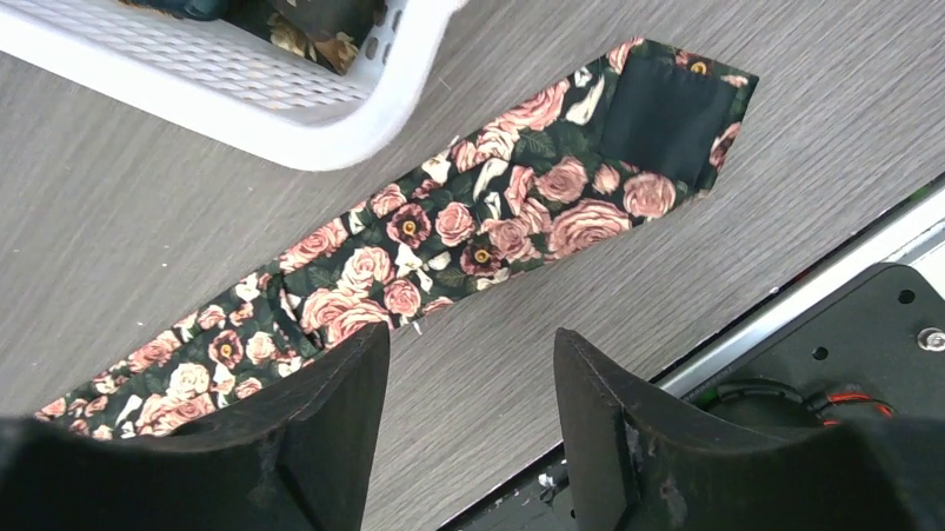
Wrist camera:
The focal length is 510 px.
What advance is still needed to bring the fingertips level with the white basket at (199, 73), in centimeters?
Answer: 8.9 centimeters
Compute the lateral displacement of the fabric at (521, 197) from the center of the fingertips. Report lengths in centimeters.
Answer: Right by 2.4 centimeters
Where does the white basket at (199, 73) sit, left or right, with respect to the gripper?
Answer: Left
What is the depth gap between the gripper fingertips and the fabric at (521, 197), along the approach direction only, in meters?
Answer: 0.108 meters
